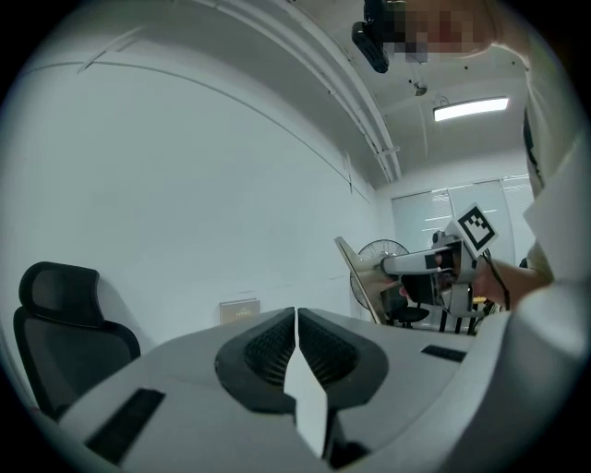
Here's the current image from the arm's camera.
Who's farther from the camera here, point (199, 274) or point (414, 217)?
Point (414, 217) is the more distant one.
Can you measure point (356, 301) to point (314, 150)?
~1.63 m
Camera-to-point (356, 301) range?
The camera is 1.40 m from point (356, 301).
